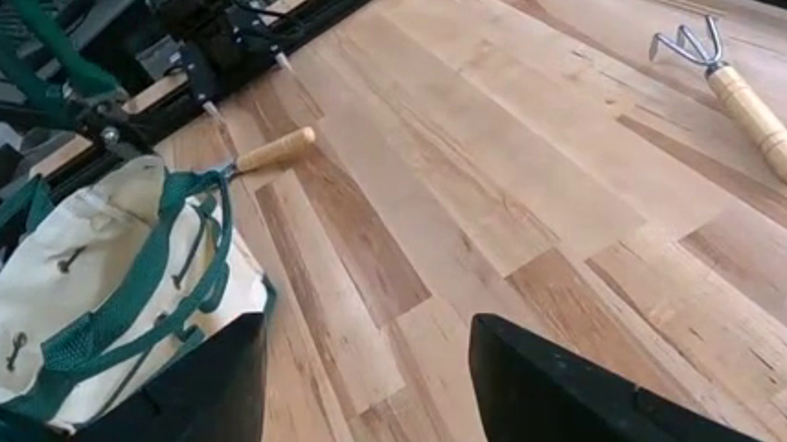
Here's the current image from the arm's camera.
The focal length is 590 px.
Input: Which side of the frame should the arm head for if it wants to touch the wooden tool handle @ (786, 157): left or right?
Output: right
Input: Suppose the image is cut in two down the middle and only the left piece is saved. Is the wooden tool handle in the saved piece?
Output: no
